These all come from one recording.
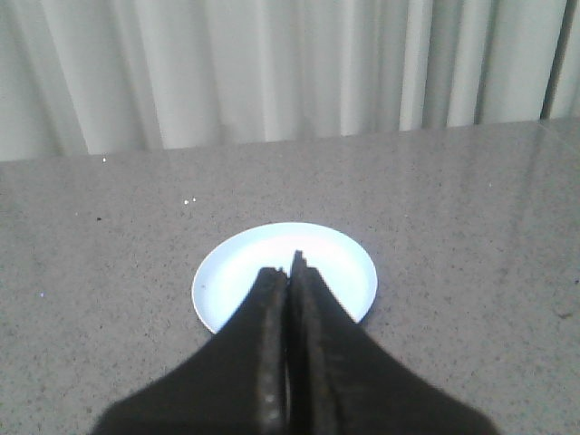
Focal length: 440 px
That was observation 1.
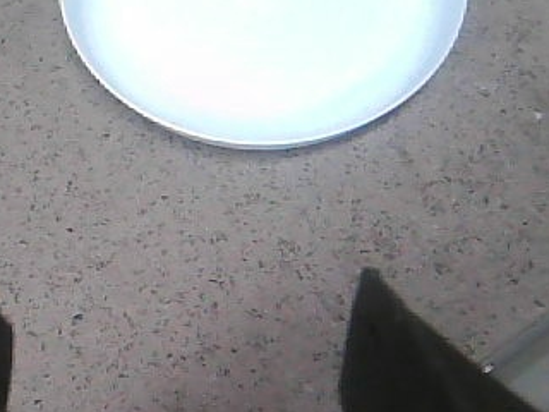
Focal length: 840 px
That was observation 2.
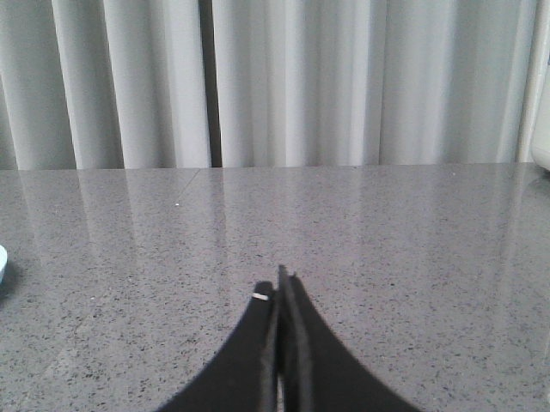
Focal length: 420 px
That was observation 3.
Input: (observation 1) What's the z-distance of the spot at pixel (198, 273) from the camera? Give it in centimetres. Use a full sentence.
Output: The distance between the lens and the spot at pixel (198, 273) is 45.8 cm.
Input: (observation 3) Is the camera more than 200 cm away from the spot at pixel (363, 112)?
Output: no
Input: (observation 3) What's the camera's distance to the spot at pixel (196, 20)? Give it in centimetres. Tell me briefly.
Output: The depth of the spot at pixel (196, 20) is 68.2 cm.
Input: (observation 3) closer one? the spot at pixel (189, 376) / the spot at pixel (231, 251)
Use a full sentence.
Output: From the camera's viewpoint, the closer of the spot at pixel (189, 376) and the spot at pixel (231, 251) is the spot at pixel (189, 376).
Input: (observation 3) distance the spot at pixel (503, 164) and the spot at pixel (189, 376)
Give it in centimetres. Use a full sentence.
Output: The actual distance between the spot at pixel (503, 164) and the spot at pixel (189, 376) is close to 67.9 cm.
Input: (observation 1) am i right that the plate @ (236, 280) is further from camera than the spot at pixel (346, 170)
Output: no
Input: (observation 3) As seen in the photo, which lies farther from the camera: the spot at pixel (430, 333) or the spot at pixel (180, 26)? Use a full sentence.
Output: Measured from the camera, the farther of the spot at pixel (430, 333) and the spot at pixel (180, 26) is the spot at pixel (180, 26).
